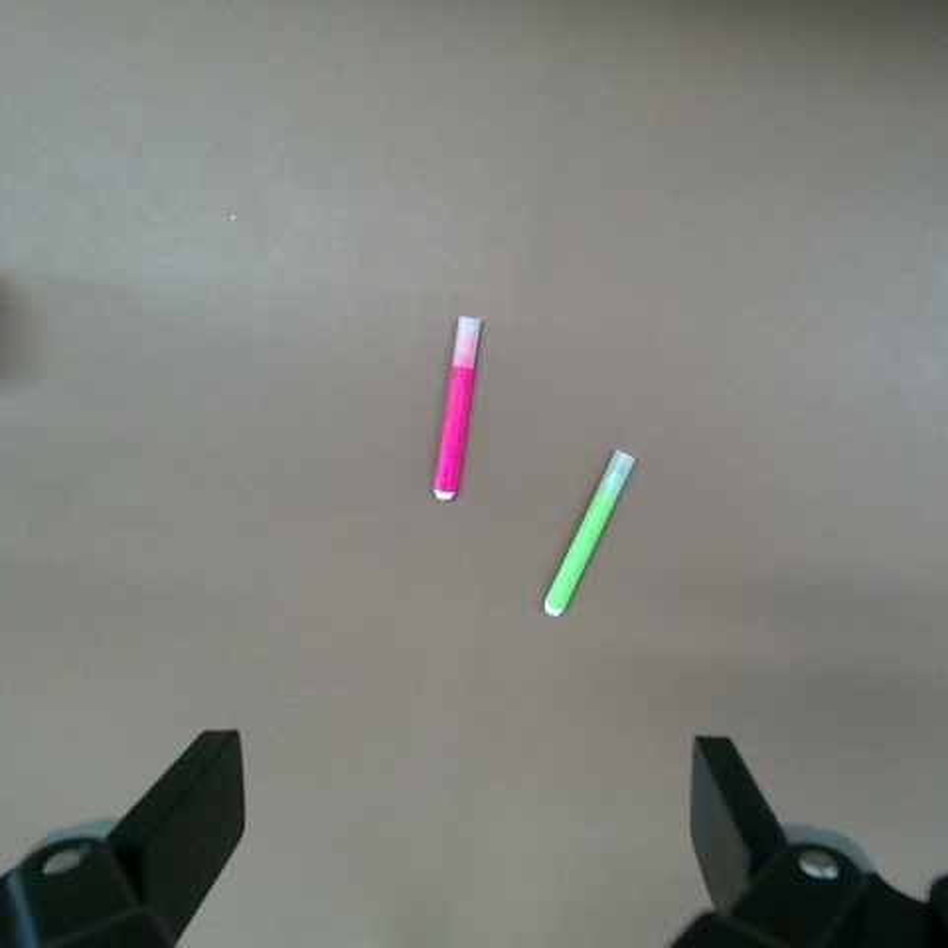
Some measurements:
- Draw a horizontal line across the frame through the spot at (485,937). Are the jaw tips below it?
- no
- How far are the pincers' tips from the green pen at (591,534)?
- 15.8 in
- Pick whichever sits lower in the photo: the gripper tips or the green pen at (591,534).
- the gripper tips
